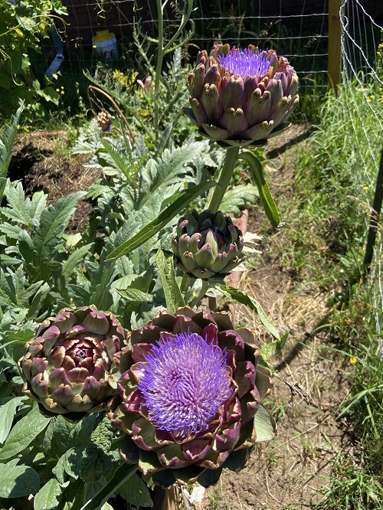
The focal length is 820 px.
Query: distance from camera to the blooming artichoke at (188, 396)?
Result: approximately 75.1 centimetres
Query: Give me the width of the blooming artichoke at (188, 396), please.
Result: approximately 15.4 centimetres
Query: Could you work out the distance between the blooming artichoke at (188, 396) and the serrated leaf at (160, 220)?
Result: approximately 21.0 centimetres
